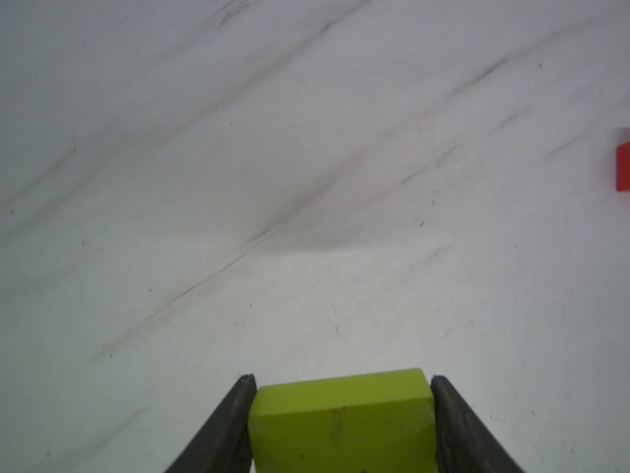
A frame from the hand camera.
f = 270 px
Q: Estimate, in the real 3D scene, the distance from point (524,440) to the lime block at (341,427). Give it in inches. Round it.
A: Somewhere around 7 inches.
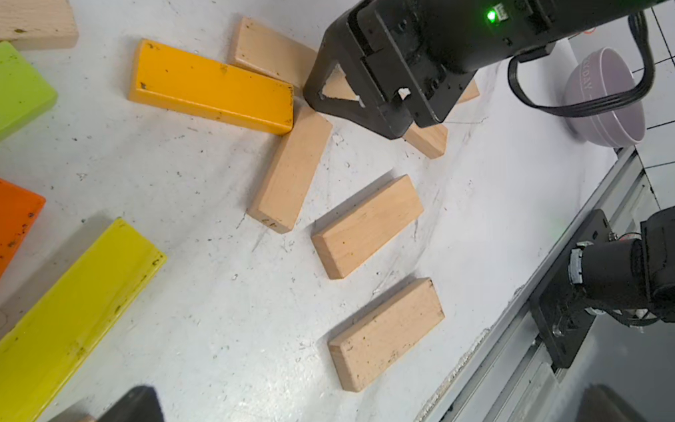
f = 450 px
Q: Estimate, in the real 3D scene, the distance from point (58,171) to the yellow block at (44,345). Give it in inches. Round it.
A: Somewhere around 3 inches.
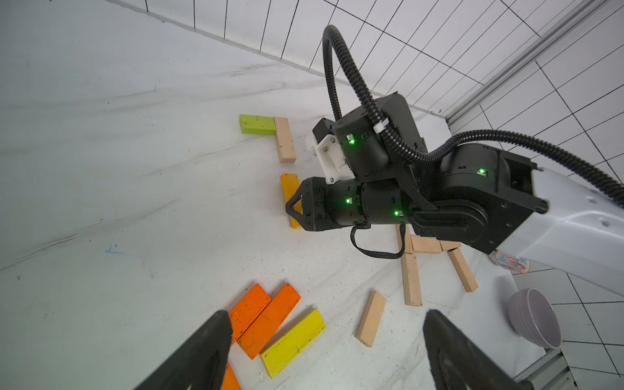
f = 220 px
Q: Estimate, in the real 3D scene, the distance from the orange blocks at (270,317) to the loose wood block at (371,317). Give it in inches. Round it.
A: Somewhere around 6 inches.
